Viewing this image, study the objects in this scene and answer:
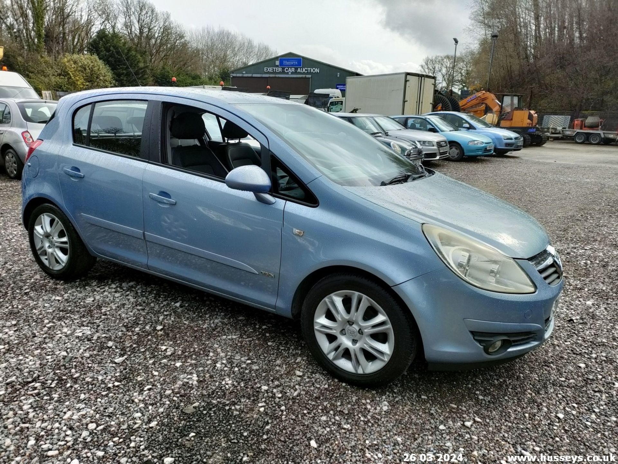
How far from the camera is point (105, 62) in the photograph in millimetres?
35000

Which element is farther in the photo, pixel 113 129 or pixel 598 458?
pixel 113 129

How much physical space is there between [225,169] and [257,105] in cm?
52

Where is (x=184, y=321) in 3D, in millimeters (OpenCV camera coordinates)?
(-930, 666, 3342)

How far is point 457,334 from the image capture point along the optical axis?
2.33 m

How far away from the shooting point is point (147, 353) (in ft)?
9.59

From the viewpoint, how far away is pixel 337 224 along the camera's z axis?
252 centimetres

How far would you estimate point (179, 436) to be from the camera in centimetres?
222

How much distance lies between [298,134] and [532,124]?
76.8 feet

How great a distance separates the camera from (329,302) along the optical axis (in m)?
2.56

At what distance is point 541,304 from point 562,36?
44.4 m

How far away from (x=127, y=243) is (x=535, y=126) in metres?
23.4

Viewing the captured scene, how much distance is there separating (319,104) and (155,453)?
28.4 meters

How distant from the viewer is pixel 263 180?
8.71 feet

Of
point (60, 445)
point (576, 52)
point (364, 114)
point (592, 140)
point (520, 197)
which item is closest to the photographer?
point (60, 445)

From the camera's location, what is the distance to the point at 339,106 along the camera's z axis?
1015 inches

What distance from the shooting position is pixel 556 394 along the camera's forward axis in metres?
2.62

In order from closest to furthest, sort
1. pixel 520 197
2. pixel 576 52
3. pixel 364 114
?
pixel 520 197, pixel 364 114, pixel 576 52

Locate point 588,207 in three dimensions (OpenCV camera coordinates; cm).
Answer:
(489, -42, 783)

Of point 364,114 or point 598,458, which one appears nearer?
point 598,458

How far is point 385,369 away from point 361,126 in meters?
11.0

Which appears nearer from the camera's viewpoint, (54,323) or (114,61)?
(54,323)

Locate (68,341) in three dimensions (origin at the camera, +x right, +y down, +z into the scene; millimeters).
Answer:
(-1635, 740, 3047)
